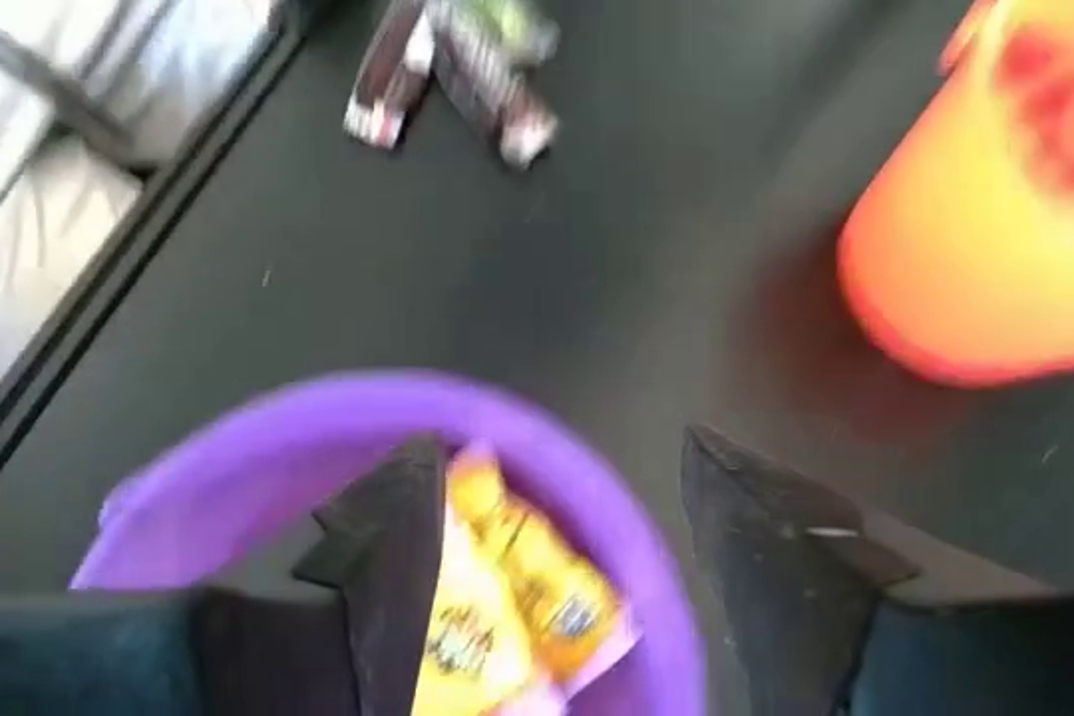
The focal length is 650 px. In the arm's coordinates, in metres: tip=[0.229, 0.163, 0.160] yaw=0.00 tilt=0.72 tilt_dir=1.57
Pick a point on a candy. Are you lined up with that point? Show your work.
Candy: pixel (502, 585)
Going straight down, the gripper lands at: (537, 512)
Gap right in the picture ≈ -0.009 m
Gap up in the picture ≈ -0.018 m
Picture right, in the arm's axes = (cos(yaw), sin(yaw)) = (cos(0.00), sin(0.00)) = (1.000, 0.000)
Picture up, in the arm's axes = (-sin(yaw), cos(yaw)) = (0.000, 1.000)
Move = gap right · picture right + gap up · picture up = -0.009 · (1.000, 0.000) + (-0.018) · (0.000, 1.000) = (-0.009, -0.018) m
New position = tip + move = (0.229, 0.163) + (-0.009, -0.018) = (0.220, 0.145) m
Distance to move = √((-0.009)² + (-0.018)²) = 0.02012 m
Lined up (within 0.02 m)? 0.02012 ≥ 0.02, so no
